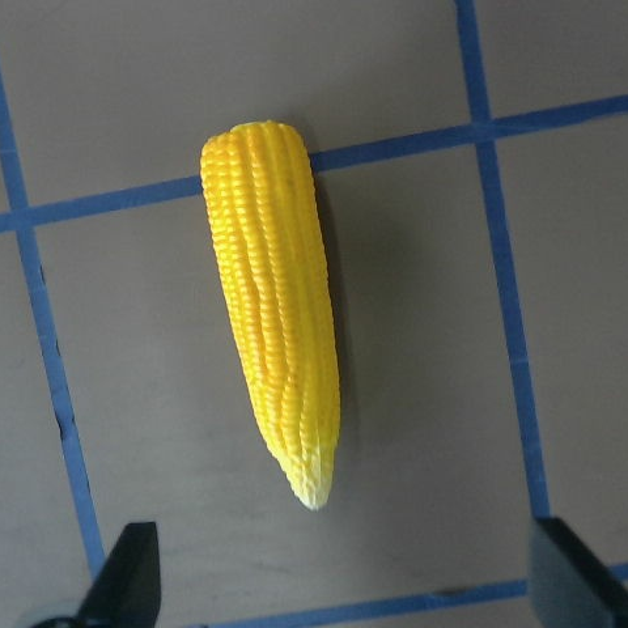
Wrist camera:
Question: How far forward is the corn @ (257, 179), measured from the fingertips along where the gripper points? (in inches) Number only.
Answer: 4.7

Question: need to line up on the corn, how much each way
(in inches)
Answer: left: 1.1, up: 4.2

